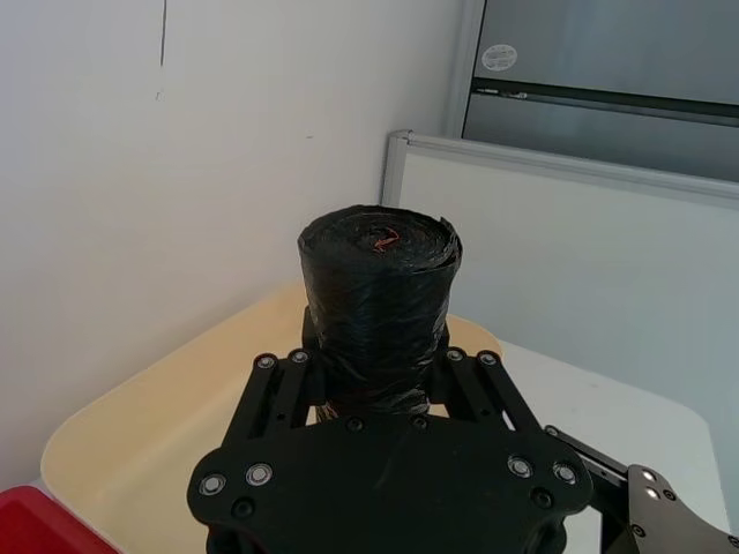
**Where along the depth axis is the garbage bag at (379, 300), counting from the camera, in cm?**
Approximately 13.2cm.

**How far away does the point at (4, 424) sit from the point where this was shot, in cm?**
Somewhere near 33.3cm.

**From this vantage point, how far off is the point at (284, 146), in cm?**
The depth is 52.4cm.

**Say the depth of the point at (411, 354). Use cm.**
About 14.6cm.

